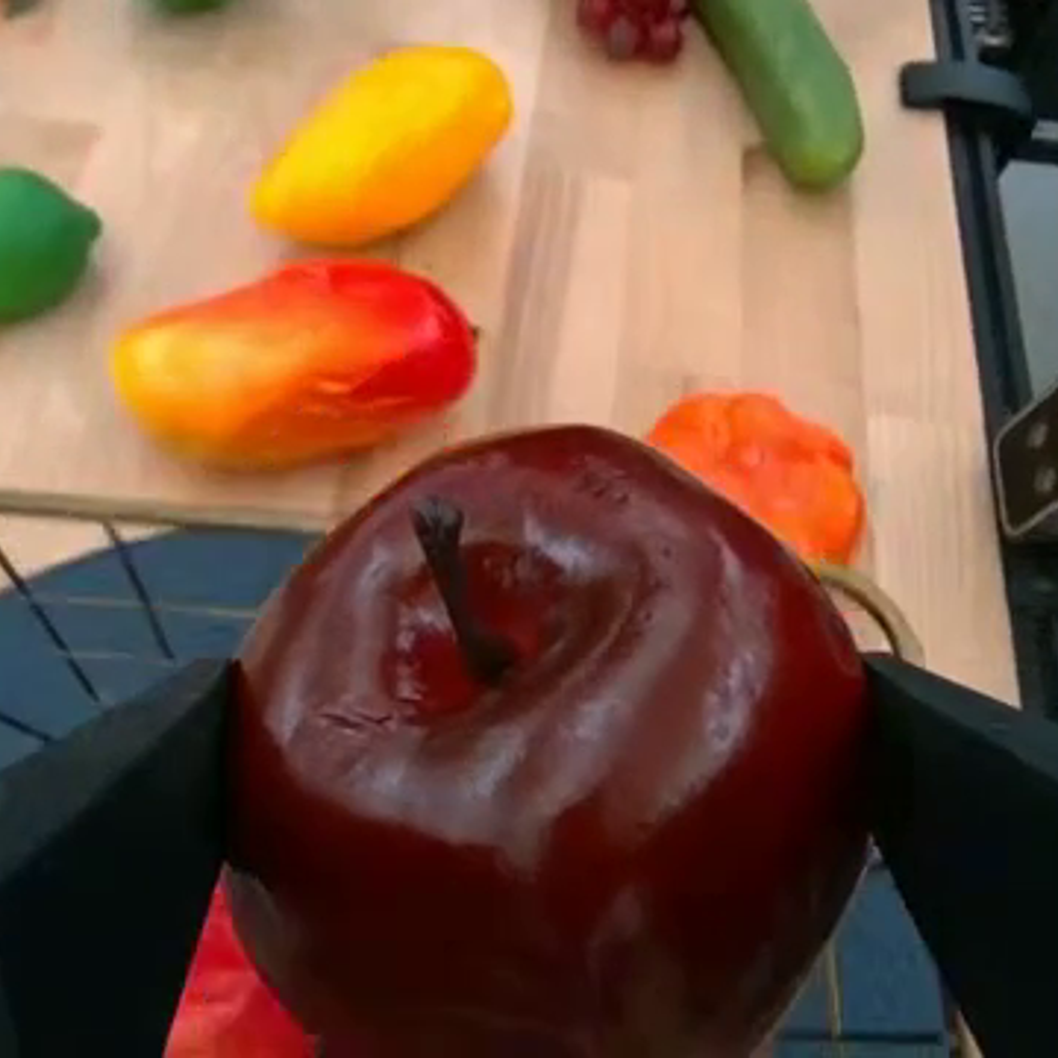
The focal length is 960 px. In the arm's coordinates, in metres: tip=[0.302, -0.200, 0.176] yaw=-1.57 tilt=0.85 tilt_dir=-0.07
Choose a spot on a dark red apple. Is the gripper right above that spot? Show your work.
Dark red apple: at (551, 747)
Spot straight below the gripper: (539, 704)
Gap right in the picture ≈ -0.004 m
Gap up in the picture ≈ -0.013 m
Picture right, in the arm's axes = (cos(yaw), sin(yaw)) = (cos(-1.57), sin(-1.57)) = (0.001, -1.000)
Picture up, in the arm's axes = (-sin(yaw), cos(yaw)) = (1.000, 0.001)
Move = gap right × picture right + gap up × picture up = -0.004 × (0.001, -1.000) + (-0.013) × (1.000, 0.001) = (-0.013, 0.004) m
Target = tip + move = (0.302, -0.200) + (-0.013, 0.004) = (0.289, -0.196) m
Distance to move = √((-0.013)² + 0.004²) = 0.014 m
Lined up (within 0.02 m)? 0.014 < 0.02, so yes
